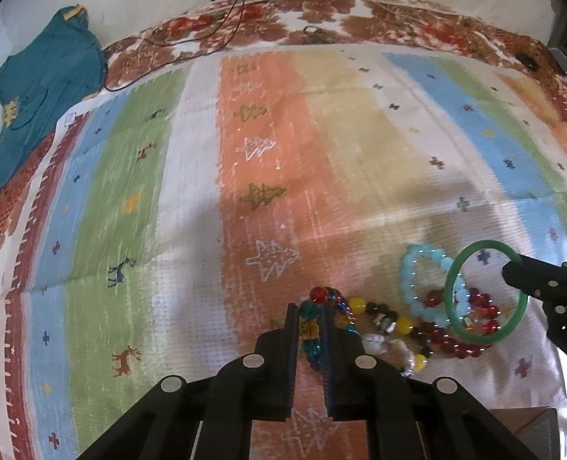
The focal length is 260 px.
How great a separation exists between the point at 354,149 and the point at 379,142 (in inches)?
1.34

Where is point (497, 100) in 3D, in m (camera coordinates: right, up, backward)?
(0.422, 0.278, -0.353)

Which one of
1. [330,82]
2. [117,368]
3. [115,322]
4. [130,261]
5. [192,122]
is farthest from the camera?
[330,82]

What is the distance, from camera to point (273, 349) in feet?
0.272

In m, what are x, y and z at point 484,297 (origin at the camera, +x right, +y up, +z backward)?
(0.171, -0.055, -0.173)

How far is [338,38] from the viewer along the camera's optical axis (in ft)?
1.524

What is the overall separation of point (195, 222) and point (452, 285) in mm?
216

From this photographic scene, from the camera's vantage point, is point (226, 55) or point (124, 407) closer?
point (124, 407)

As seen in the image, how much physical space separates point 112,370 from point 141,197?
17.7cm

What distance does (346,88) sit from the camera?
338 mm

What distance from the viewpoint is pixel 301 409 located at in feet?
0.492

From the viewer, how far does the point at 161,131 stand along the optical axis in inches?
12.28

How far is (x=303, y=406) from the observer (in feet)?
0.497

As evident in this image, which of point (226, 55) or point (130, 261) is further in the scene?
point (226, 55)

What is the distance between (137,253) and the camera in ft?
0.722

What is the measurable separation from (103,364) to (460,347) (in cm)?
30.2

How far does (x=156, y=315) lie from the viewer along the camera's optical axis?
0.191 metres

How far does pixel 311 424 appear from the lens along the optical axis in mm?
144

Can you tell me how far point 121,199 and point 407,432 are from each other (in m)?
0.315

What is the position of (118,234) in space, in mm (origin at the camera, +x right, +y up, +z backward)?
(-172, -2, -235)

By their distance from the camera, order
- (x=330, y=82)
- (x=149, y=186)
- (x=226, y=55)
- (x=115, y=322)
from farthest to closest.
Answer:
(x=226, y=55) → (x=330, y=82) → (x=149, y=186) → (x=115, y=322)

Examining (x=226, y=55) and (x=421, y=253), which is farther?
(x=226, y=55)

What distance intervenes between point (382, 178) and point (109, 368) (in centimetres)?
31.2
